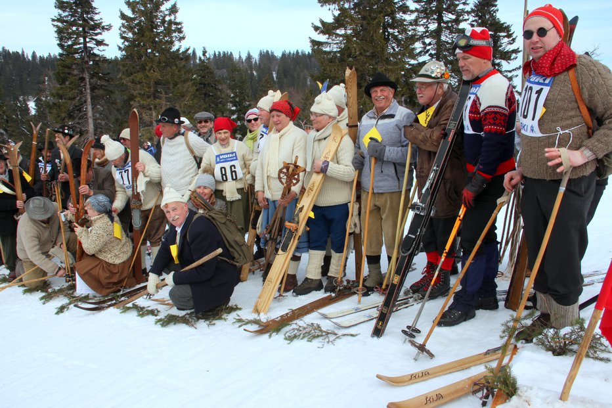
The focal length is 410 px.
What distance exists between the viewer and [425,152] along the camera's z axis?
3.91m

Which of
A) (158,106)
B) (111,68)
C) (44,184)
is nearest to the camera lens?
(44,184)

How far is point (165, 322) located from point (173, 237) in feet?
2.92

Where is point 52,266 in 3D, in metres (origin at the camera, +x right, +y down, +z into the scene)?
(-3.56, 0.88, 5.75)

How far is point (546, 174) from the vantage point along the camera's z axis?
2.64 meters

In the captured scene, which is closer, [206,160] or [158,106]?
[206,160]

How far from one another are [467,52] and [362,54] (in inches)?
604

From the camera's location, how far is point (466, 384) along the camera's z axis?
243 cm

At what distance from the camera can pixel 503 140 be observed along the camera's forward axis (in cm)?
313

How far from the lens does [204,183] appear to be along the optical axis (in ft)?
16.4

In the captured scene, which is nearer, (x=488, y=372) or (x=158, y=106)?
(x=488, y=372)

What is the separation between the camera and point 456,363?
2.75 m

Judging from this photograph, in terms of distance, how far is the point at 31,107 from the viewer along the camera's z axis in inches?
2077

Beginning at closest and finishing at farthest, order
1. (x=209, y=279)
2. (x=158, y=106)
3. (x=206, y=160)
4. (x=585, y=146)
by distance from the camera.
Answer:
(x=585, y=146) < (x=209, y=279) < (x=206, y=160) < (x=158, y=106)

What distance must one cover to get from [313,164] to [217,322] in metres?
1.98

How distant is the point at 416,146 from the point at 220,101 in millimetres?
28030

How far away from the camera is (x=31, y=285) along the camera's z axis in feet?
18.8

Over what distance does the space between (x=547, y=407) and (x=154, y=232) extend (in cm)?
522

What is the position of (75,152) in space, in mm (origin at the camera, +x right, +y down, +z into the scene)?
(-3899, -879, 6930)

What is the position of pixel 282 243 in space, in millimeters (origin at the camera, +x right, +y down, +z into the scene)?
(-263, 433, 4496)

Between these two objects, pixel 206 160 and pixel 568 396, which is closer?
pixel 568 396

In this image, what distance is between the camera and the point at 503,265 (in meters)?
5.13

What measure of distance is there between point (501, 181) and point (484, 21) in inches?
945
